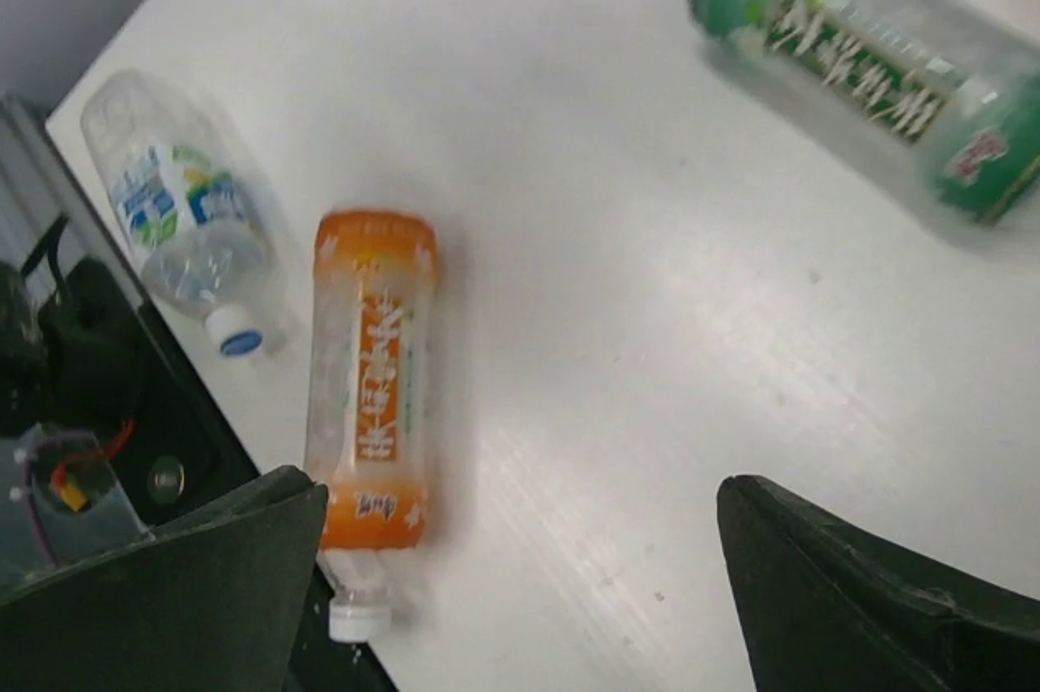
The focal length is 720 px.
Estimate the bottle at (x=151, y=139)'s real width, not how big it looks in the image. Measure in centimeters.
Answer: About 6.9 cm.
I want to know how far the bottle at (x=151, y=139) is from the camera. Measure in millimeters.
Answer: It's roughly 429 mm from the lens.
